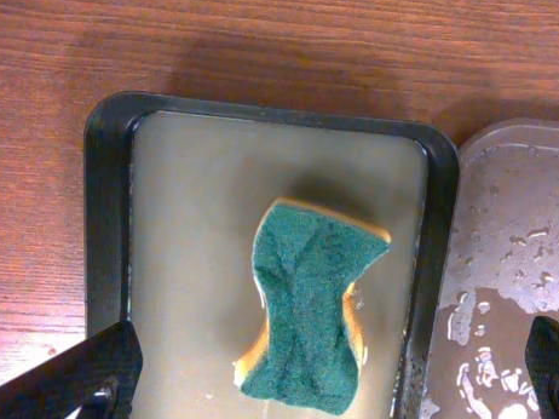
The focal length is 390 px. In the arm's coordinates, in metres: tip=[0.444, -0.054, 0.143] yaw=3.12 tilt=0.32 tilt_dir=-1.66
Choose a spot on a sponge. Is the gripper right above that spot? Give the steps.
Sponge: at (317, 248)
Going straight down, the gripper lands at: (329, 234)
Gap right in the image ≈ -0.007 m
Gap up in the image ≈ -0.008 m
Image right, in the arm's axes = (cos(yaw), sin(yaw)) = (cos(3.12), sin(3.12)) = (-1.000, 0.022)
Image up, in the arm's axes = (-sin(yaw), cos(yaw)) = (-0.022, -1.000)
Move = gap right × image right + gap up × image up = -0.007 × (-1.000, 0.022) + (-0.008) × (-0.022, -1.000) = (0.007, 0.008) m
Target = tip + move = (0.444, -0.054) + (0.007, 0.008) = (0.451, -0.046) m
Distance to move = √(0.007² + 0.008²) = 0.011 m
Lined up (within 0.02 m)? 0.011 < 0.02, so yes
